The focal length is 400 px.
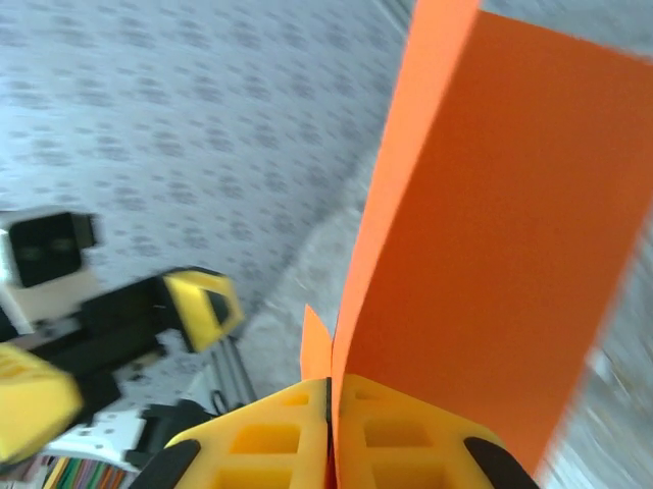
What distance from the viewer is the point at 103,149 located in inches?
25.42

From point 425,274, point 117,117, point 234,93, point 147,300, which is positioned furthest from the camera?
point 234,93

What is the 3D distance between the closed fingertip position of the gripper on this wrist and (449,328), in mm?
63

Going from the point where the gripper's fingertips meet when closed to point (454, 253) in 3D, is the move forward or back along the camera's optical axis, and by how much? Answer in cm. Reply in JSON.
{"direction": "forward", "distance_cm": 4.5}

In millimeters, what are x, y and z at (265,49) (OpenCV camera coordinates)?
(-111, -350, 709)

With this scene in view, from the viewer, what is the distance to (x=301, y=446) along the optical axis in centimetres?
6.2

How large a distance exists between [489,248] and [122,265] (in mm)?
706

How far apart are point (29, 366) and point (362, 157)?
66.3cm

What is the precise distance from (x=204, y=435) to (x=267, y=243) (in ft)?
2.453

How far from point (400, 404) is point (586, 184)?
0.116 meters

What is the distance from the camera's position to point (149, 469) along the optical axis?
5.7 centimetres

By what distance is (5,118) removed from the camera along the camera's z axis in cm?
58.5

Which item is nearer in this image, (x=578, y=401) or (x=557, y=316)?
(x=557, y=316)

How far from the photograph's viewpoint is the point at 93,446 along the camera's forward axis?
436 mm

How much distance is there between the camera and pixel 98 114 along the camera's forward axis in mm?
630

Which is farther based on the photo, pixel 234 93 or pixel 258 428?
pixel 234 93

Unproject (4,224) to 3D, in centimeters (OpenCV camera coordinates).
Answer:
(-17.9, -1.1, 21.9)

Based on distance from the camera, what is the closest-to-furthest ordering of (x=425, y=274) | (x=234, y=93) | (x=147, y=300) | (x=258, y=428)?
(x=258, y=428) < (x=425, y=274) < (x=147, y=300) < (x=234, y=93)

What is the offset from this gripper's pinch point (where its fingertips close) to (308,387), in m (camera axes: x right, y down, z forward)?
(-0.005, -0.006, -0.011)

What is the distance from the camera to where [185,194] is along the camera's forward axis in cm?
71.6

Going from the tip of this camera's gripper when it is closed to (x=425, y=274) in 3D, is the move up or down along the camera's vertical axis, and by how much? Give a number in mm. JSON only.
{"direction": "up", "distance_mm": 25}

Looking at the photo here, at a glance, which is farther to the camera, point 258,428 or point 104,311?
point 104,311

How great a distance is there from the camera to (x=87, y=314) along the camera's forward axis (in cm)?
25.2

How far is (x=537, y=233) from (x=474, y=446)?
102 mm

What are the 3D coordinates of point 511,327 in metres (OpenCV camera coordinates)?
(0.066, 0.030, 0.143)

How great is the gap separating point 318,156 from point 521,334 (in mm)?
695

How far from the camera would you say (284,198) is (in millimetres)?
794
